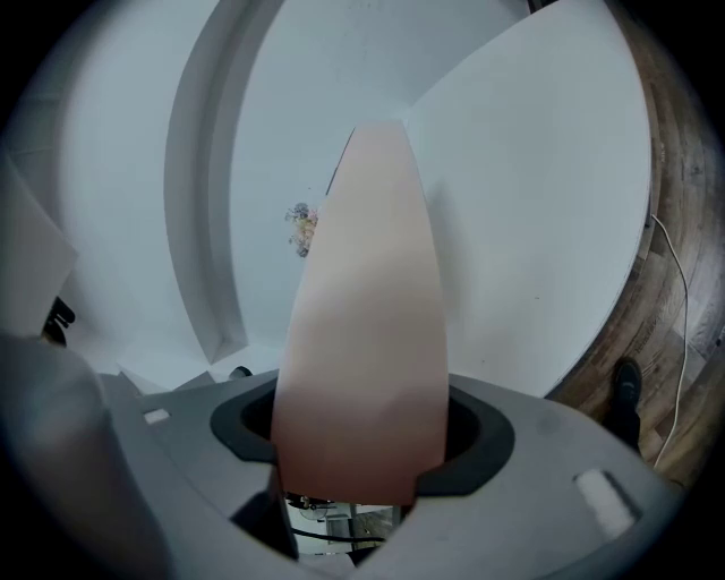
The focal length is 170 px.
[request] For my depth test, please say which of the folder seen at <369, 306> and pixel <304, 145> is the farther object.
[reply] pixel <304, 145>
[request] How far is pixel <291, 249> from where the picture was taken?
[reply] 0.613 m
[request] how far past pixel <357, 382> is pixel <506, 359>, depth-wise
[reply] 0.073 m
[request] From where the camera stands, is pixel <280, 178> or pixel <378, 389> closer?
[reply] pixel <378, 389>
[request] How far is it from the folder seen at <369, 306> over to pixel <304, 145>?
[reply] 0.628 m
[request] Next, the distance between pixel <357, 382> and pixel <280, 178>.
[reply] 0.645 m
